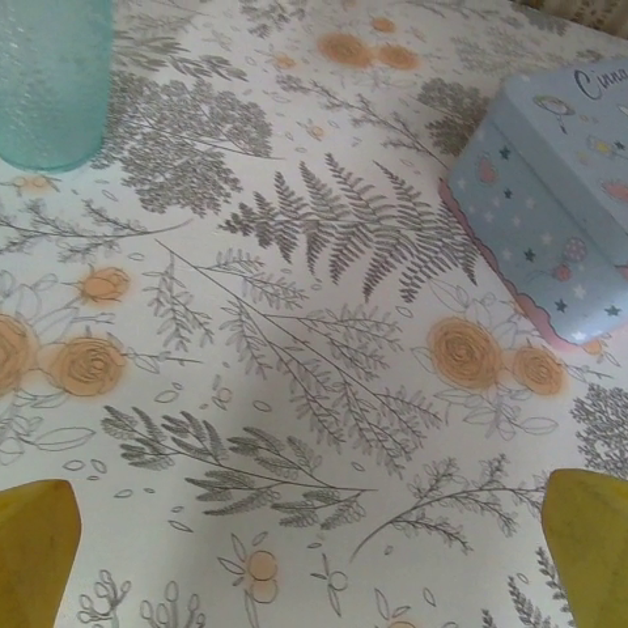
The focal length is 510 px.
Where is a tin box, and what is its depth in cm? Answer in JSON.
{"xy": [578, 189], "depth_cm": 22.6}
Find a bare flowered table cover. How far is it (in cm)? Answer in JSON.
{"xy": [236, 326], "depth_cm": 23.3}
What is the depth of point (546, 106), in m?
0.248
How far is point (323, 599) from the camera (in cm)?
18.6
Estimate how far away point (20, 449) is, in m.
0.187
